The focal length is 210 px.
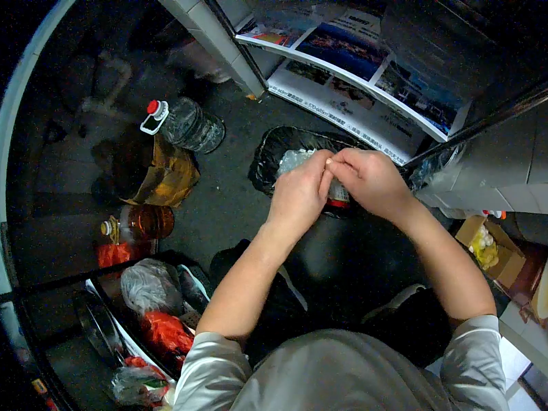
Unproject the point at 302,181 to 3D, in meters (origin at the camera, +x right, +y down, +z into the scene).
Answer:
(0.037, -0.032, 0.278)

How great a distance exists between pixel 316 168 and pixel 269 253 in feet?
0.438

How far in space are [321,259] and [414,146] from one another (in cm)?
50.1

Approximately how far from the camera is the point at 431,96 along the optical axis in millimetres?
287

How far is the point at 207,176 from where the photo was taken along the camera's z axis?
847 millimetres

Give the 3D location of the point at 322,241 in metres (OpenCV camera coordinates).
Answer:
(0.163, 0.122, 0.696)

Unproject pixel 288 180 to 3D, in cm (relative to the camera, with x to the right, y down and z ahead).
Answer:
(2.0, -3.5, 29.1)

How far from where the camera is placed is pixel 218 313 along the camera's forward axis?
28.2 centimetres

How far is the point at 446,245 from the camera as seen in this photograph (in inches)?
7.82

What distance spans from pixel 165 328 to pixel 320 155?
23.69 inches

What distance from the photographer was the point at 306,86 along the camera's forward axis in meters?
0.664

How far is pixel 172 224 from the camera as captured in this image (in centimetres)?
89.9

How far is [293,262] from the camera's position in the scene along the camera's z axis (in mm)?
727

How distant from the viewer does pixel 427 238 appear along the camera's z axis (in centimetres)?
21.3

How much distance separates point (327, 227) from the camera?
0.682 metres

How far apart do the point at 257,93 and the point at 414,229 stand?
2.458ft

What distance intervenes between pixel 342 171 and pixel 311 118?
501mm
